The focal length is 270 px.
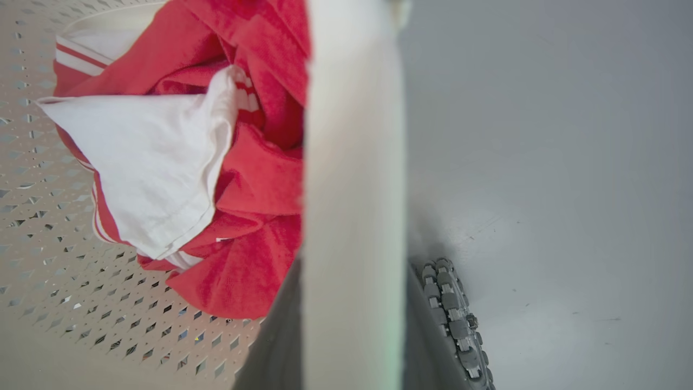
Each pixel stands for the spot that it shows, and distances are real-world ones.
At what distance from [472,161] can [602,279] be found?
0.311 meters

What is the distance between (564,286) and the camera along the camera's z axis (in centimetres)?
44.7

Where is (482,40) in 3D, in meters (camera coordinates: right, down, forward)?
(0.173, -0.188, 0.323)

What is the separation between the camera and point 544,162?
0.383m

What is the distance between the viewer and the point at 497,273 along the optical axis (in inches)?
18.38

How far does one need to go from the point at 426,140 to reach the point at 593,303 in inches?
16.46

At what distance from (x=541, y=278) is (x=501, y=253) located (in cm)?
8.8

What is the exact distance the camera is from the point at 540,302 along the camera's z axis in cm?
46.5

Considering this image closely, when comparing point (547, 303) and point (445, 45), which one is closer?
point (445, 45)

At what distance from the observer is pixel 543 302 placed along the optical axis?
0.464 meters

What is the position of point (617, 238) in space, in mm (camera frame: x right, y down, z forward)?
(442, 77, 403)

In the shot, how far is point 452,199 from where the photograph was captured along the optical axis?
0.420m

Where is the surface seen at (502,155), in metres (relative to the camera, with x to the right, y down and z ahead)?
(0.242, -0.055, 0.397)

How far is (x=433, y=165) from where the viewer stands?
42.8cm

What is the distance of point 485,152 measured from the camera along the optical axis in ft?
1.331

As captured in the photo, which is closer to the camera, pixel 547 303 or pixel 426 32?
pixel 426 32

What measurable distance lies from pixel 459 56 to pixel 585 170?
260mm

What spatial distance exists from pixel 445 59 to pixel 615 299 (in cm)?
50.4

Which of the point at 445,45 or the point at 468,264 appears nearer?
the point at 445,45

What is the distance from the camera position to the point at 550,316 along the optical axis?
1.531 feet

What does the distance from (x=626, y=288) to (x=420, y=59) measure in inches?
20.36
